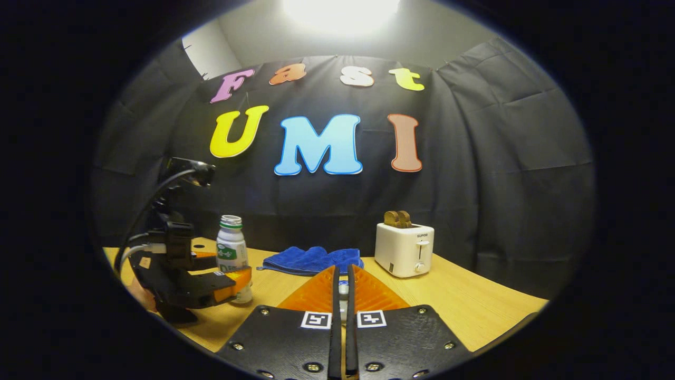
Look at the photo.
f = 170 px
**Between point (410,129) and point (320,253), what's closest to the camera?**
point (320,253)

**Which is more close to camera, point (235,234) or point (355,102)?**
point (235,234)

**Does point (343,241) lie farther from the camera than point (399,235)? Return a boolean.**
true

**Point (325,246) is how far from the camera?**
about 65.4 cm

